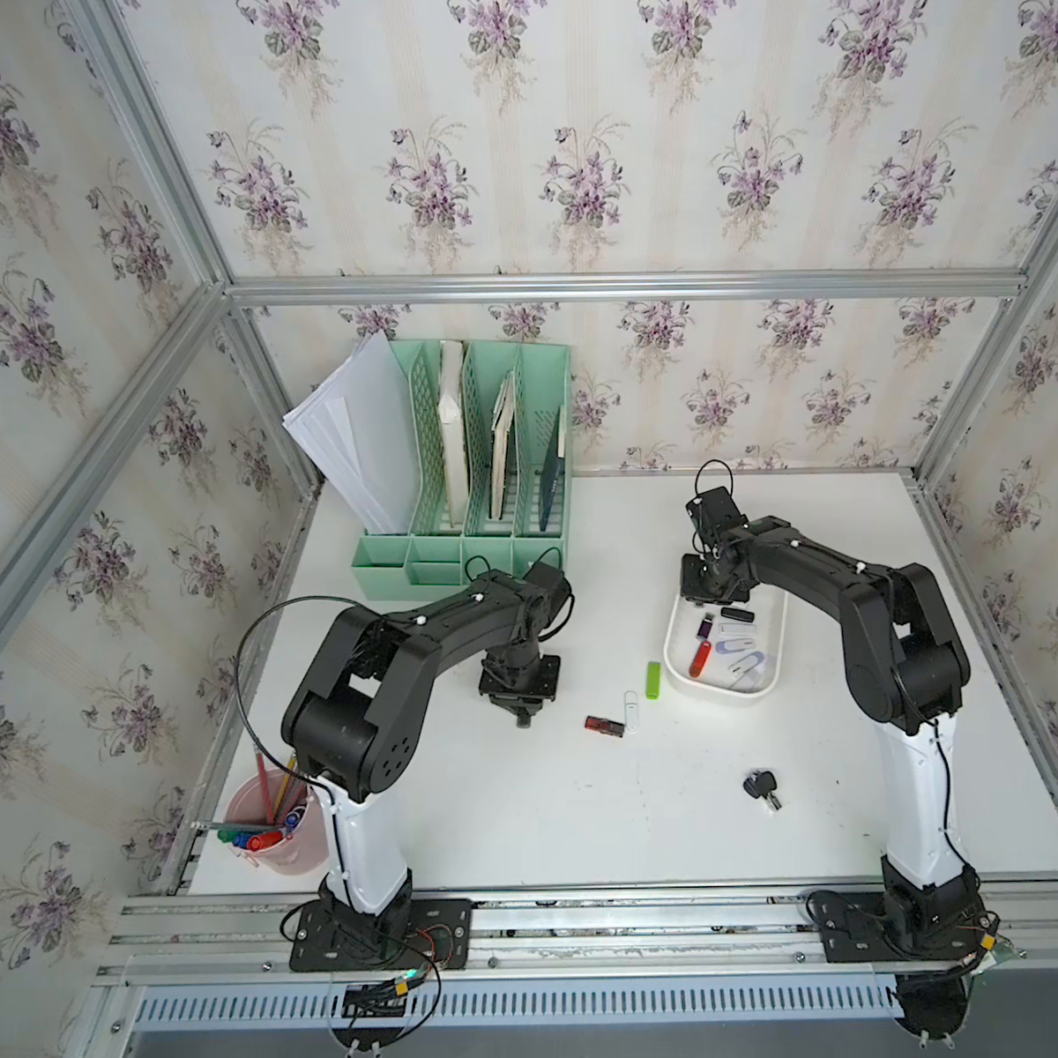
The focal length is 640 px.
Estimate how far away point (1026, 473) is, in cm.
101.6
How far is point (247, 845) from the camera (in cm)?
69.0
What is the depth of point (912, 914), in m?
0.66
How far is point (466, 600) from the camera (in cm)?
64.4
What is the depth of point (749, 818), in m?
0.84
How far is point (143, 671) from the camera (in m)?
0.82
